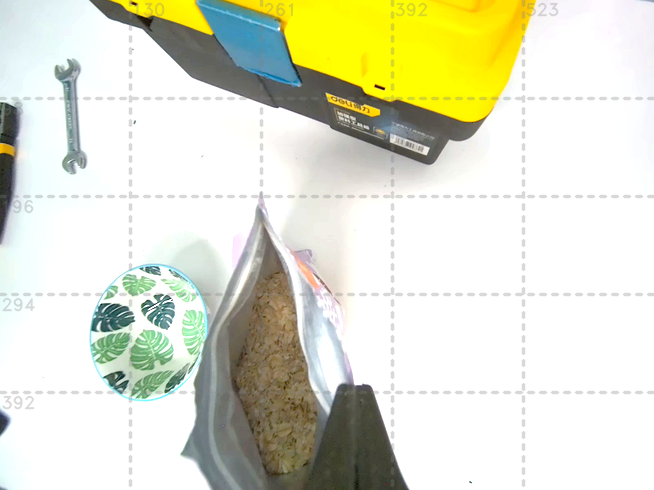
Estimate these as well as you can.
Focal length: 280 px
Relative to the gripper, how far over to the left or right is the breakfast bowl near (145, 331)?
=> Left by 0.24m
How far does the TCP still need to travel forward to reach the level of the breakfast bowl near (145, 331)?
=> 0.17m
